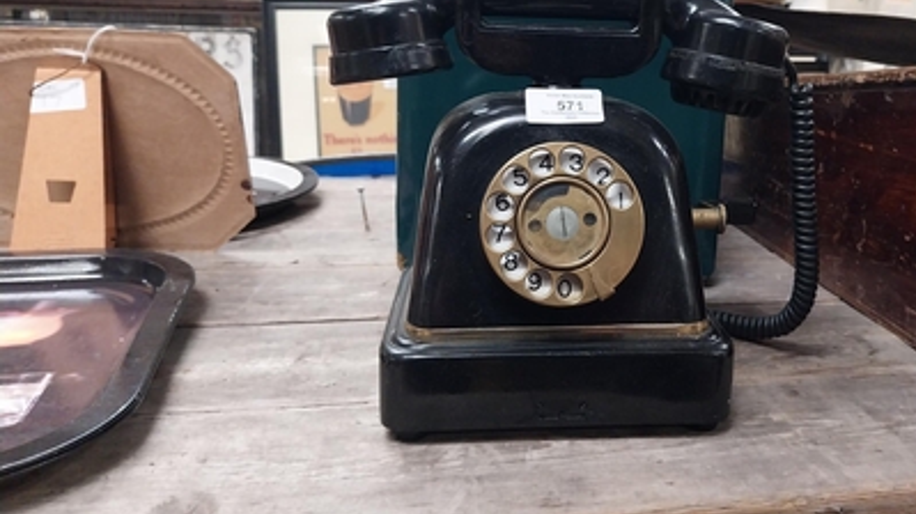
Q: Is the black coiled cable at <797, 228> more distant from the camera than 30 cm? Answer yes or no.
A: Yes
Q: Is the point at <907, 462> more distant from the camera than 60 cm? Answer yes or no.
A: No
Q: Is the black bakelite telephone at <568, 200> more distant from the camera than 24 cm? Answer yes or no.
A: Yes
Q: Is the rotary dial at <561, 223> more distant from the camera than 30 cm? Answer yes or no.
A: Yes
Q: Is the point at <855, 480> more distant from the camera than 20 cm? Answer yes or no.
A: Yes
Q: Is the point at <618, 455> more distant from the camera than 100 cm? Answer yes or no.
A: No
